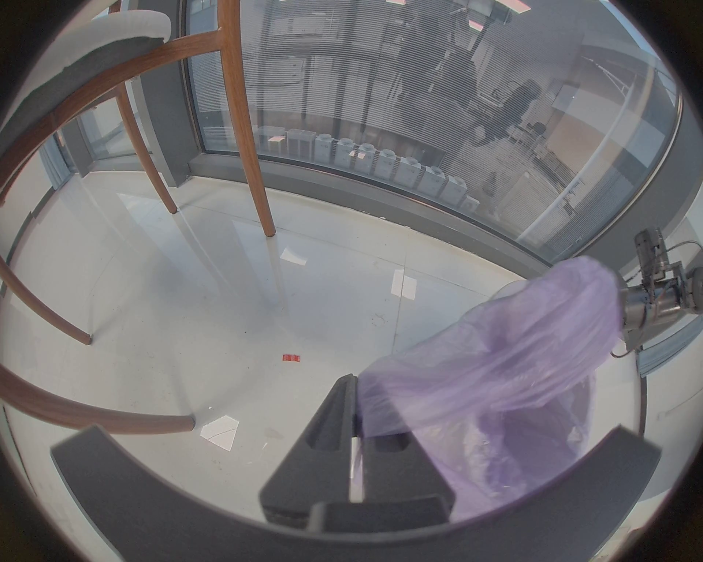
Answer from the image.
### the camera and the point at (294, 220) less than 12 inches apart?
no

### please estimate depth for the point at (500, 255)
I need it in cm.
I'd say 47.7 centimeters.

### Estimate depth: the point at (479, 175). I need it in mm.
It's about 396 millimeters away.

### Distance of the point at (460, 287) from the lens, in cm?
Estimated at 43.7 centimeters.

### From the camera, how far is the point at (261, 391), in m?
Maybe 0.267 meters.

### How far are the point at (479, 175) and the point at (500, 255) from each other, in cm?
Somewhere around 24.1 centimeters.

